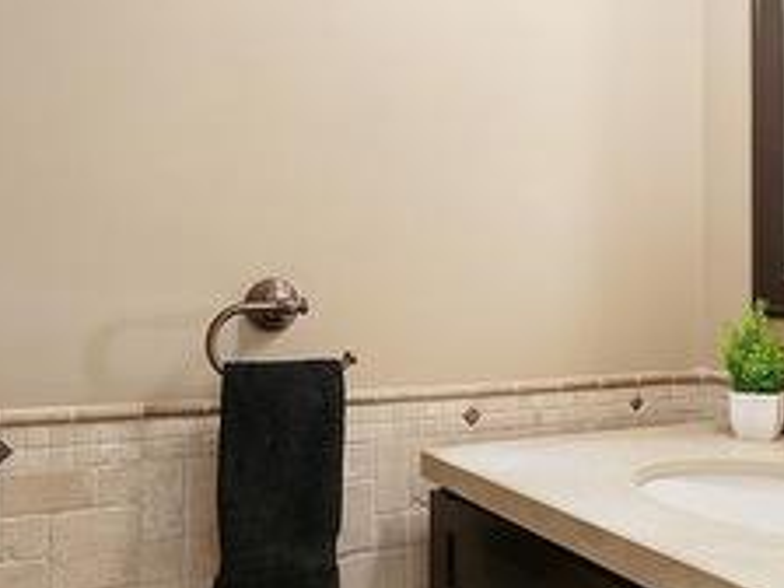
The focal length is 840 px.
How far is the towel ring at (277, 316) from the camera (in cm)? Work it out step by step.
Edges: (206, 362), (354, 354)
Physical size ≈ 20.9 cm
Size in pixels = sqrt((354 - 206)^2 + (362 - 354)^2) = 148 px
Depth = focal length * physical size / size in pixels = 840 * 20.9 / 148 = 118.6 cm
